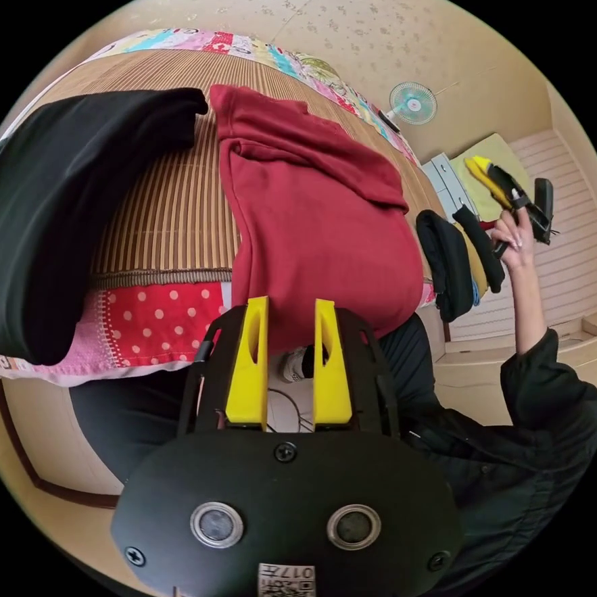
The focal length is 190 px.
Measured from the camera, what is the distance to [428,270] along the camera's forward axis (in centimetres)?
51.3

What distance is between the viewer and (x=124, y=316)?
118mm

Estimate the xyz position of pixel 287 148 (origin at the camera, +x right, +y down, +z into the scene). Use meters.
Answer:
(-0.013, -0.194, 0.204)

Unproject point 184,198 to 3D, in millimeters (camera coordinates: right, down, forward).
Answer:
(-116, -104, 161)

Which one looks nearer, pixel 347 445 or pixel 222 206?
pixel 347 445

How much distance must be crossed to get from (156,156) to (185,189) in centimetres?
6.9

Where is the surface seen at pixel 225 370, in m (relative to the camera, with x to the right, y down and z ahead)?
(-0.031, 0.030, 0.075)

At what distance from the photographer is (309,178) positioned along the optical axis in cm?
22.9

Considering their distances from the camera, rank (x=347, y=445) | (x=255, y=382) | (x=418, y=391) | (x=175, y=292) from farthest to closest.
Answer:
(x=418, y=391), (x=175, y=292), (x=255, y=382), (x=347, y=445)

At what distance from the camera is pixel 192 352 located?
0.155 metres

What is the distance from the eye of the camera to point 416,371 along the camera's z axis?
416 mm

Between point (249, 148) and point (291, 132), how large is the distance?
6.3 centimetres

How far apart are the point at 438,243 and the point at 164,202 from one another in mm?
665

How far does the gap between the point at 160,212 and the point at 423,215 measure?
0.646 metres

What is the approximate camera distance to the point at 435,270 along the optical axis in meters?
0.503

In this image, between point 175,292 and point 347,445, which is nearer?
point 347,445

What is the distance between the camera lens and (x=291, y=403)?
0.821 metres

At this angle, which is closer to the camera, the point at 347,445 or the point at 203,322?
the point at 347,445

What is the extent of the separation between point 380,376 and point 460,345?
9.242ft

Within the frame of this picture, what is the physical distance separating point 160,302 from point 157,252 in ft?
0.148

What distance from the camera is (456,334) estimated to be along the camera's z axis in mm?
2064

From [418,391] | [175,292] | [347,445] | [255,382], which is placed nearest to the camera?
[347,445]

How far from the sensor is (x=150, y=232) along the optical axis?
13.8 centimetres
